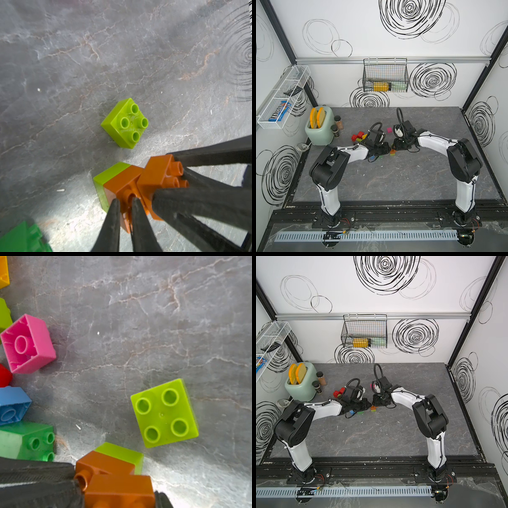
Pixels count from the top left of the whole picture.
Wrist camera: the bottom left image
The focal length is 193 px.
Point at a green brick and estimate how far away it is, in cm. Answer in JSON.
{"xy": [21, 441], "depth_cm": 14.2}
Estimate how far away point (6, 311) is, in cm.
17.3
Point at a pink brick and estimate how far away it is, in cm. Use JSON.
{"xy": [26, 344], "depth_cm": 14.7}
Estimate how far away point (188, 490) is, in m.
0.128
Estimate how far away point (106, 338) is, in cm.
14.4
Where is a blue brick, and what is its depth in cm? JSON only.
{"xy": [1, 413], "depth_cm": 16.1}
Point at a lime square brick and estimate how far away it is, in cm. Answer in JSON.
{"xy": [164, 413], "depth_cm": 11.1}
